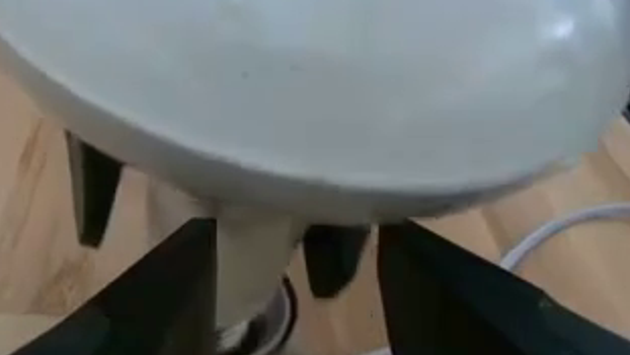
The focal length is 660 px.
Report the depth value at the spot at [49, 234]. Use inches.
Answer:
around 10.3in
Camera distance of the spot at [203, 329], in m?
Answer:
around 0.084m
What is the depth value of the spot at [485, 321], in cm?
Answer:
around 7.3cm
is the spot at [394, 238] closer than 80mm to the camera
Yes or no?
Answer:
no
